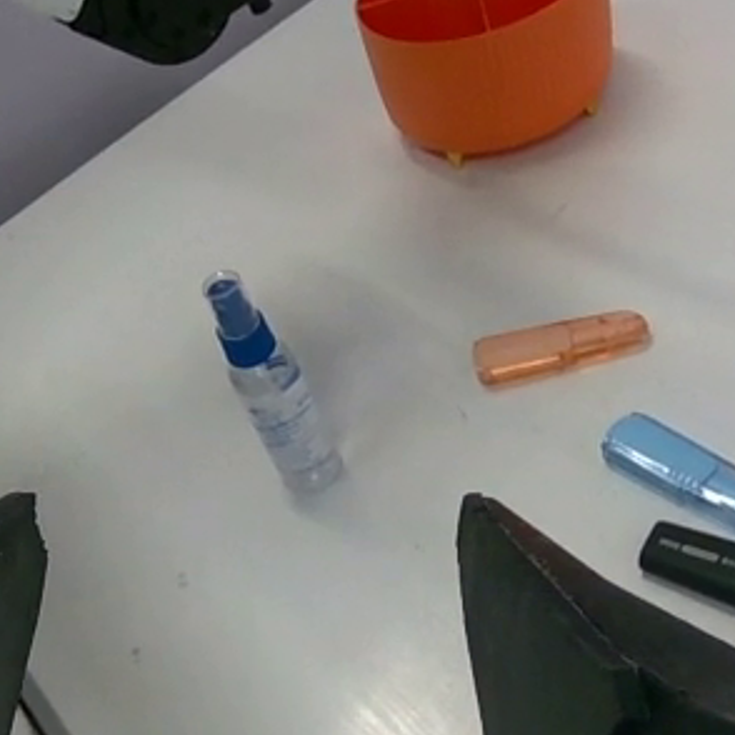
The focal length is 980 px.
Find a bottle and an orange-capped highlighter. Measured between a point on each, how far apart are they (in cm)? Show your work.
Bottle: at (266, 373), depth: about 42.9 cm
Orange-capped highlighter: at (521, 356), depth: about 48.6 cm
Gap in the image plane: about 12.6 cm
Depth gap = 48.6 - 42.9 = 5.7 cm
Total distance = sqrt(gap in the image plane^2 + depth gap^2) = sqrt(12.6^2 + 5.7^2) = 13.8 cm
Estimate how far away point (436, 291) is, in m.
0.551
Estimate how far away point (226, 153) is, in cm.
72.0
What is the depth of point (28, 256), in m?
0.719
